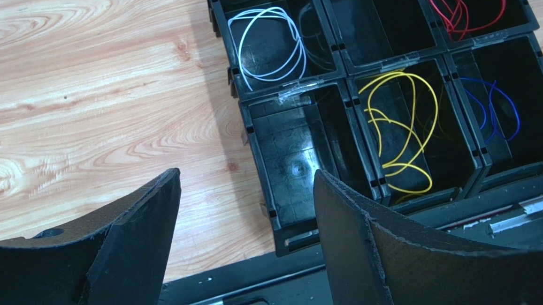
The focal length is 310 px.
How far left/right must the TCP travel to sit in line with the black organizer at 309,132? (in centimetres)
8.0 right
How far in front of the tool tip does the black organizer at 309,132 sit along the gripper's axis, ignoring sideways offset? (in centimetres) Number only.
18.3
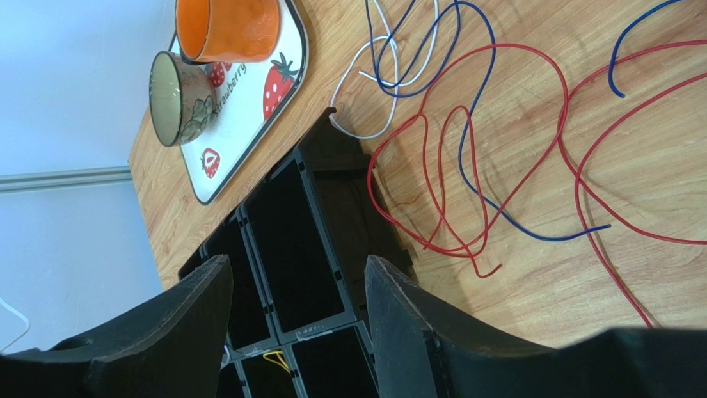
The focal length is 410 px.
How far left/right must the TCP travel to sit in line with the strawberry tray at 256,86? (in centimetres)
5.1 left
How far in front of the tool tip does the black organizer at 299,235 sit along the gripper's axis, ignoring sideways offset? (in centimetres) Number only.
17.4
